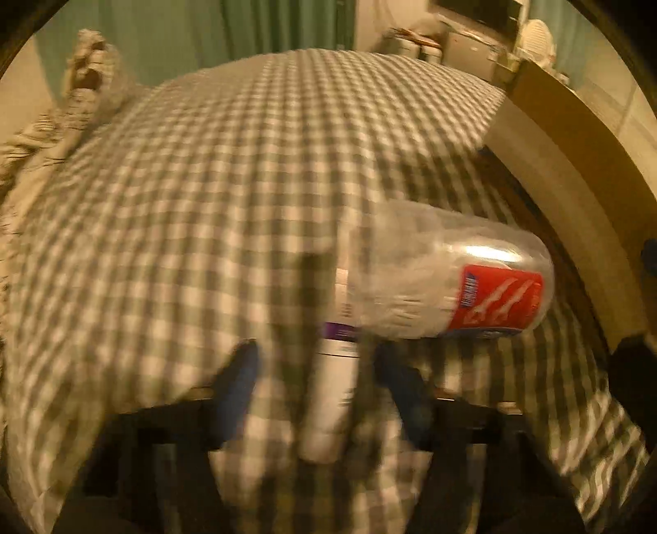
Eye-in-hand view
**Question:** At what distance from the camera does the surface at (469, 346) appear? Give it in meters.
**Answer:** 0.116

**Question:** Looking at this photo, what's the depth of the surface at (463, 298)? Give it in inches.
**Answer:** 3.4

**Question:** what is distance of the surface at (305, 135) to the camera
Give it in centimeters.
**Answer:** 17.6

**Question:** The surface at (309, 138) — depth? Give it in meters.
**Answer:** 0.174

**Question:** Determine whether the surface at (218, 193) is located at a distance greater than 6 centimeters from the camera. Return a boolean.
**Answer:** True

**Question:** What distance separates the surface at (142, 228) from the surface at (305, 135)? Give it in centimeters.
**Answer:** 13.9

